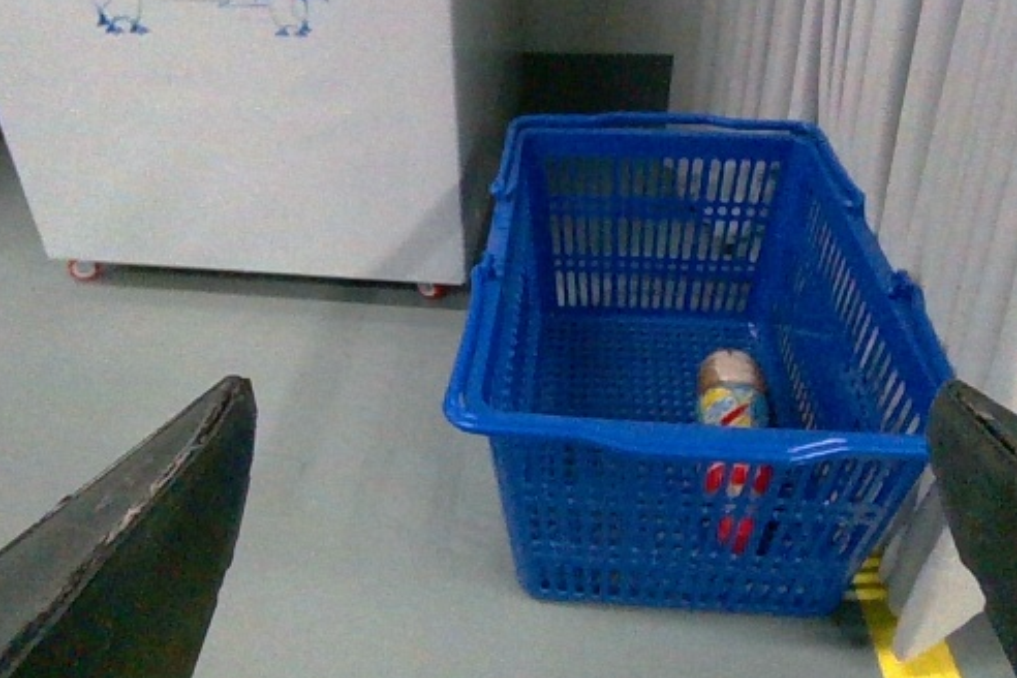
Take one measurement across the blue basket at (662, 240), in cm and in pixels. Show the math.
Actual size ≈ 29.9 cm
Edges: (461, 345), (946, 380)
Size in the image = sqrt((946 - 461)^2 + (380 - 345)^2) = 486 px
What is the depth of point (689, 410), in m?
0.789
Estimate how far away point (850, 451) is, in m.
0.444
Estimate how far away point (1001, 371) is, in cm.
50.3
